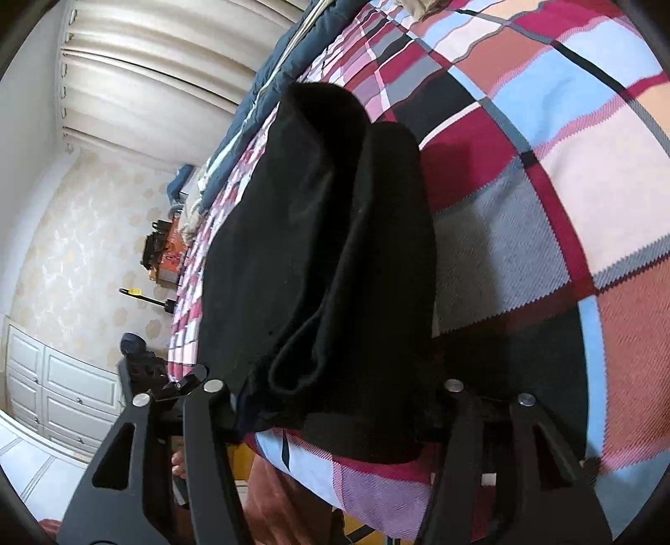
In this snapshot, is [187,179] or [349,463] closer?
[349,463]

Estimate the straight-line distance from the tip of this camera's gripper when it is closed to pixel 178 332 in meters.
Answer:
0.955

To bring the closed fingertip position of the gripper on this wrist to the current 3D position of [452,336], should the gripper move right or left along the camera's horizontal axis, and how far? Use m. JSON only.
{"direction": "right", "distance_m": 0.046}

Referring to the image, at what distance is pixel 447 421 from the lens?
0.062 meters

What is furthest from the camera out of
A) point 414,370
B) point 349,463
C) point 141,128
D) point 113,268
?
point 113,268

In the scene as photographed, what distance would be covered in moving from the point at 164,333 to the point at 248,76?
2096 millimetres

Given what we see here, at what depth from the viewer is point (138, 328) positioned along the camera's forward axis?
1.692 meters

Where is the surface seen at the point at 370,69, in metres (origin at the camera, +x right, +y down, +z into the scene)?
(0.046, -0.255, 0.251)

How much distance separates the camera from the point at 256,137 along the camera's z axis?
75.8 centimetres

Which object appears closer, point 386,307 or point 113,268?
point 386,307

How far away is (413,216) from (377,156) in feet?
0.102

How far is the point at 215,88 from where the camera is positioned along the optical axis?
4.044ft

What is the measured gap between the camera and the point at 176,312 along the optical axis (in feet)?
3.637

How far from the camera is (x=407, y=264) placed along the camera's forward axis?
0.090m

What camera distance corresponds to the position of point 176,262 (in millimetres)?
1787

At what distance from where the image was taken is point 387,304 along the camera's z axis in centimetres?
8.6

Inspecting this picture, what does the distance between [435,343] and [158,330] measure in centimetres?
237.1

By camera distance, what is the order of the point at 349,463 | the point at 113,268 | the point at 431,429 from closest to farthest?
the point at 431,429, the point at 349,463, the point at 113,268

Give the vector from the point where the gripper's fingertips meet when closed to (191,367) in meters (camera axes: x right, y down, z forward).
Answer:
(-0.343, 0.192, 0.384)

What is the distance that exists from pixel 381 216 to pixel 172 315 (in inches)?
93.46

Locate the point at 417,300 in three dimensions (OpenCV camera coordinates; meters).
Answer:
(0.030, 0.011, 0.090)

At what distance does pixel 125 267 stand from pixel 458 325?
252.6 centimetres

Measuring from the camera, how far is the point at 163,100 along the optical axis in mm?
1202

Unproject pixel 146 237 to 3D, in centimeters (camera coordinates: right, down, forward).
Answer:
(-158.0, -27.9, 173.1)

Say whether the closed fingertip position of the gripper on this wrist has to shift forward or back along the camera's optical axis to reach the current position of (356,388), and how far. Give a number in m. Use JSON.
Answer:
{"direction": "back", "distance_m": 0.048}

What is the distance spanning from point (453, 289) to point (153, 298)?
2.429 m

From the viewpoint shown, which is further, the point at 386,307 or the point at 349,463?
the point at 349,463
